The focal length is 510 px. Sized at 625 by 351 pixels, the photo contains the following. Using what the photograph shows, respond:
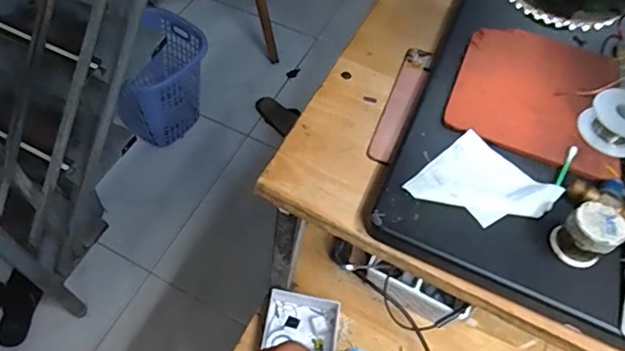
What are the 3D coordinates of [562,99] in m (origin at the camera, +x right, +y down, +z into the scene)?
(0.229, -0.072, 0.493)

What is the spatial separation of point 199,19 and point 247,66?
0.421 meters

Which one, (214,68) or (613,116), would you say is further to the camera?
(214,68)

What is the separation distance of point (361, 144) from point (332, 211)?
77 mm

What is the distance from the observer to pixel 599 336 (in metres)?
0.400

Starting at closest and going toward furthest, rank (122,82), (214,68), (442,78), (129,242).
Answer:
(442,78) → (122,82) → (129,242) → (214,68)

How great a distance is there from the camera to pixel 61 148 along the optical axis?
40.51 inches

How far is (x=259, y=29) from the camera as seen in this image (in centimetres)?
197.3

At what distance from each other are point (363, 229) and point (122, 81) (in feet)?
2.996

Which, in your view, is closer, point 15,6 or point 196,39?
point 15,6

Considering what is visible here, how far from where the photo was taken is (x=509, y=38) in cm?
53.2

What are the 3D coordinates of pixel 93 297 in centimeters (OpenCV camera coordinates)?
(-62.6, 34.8, 141.9)

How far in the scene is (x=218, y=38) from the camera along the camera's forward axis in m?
1.981

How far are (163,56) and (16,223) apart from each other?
0.726 meters

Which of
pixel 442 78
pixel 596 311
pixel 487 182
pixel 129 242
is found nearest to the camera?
pixel 596 311

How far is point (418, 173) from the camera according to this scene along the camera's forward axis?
0.442m

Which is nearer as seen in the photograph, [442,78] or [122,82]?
[442,78]

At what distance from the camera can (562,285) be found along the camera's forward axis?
405 mm

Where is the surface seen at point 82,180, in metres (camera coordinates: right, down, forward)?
(-0.571, 0.013, 1.218)

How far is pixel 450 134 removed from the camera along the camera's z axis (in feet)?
1.535

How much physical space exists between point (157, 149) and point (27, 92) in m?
0.554

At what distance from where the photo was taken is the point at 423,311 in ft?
2.627

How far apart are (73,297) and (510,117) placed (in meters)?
1.254
